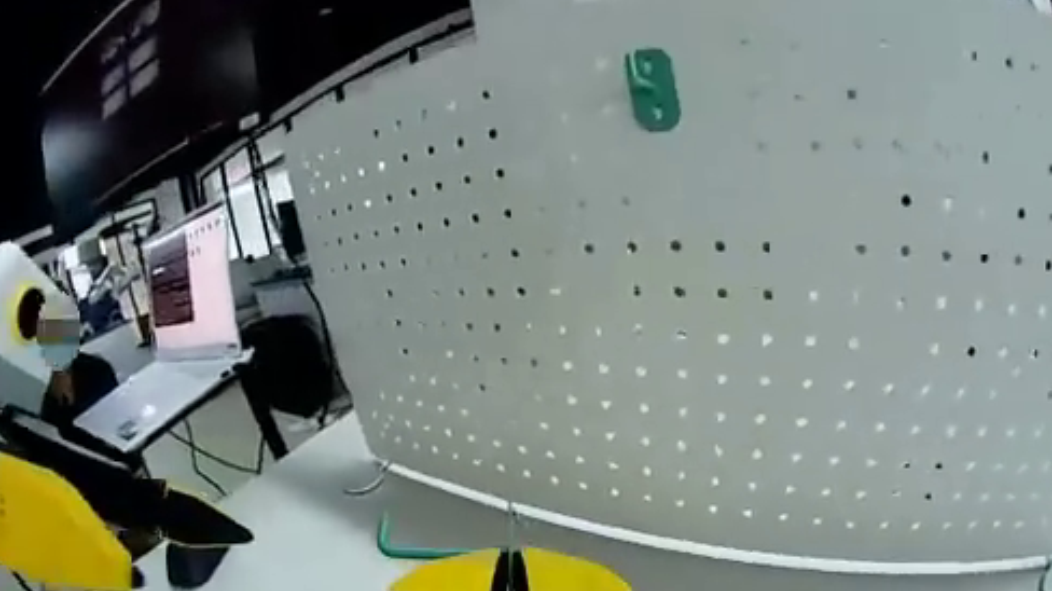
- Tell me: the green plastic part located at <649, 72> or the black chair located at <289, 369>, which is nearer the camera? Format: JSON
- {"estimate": "green plastic part"}
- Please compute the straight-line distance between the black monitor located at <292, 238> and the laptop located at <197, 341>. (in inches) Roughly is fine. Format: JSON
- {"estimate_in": 89}
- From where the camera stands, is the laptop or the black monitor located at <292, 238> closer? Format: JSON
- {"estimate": "laptop"}
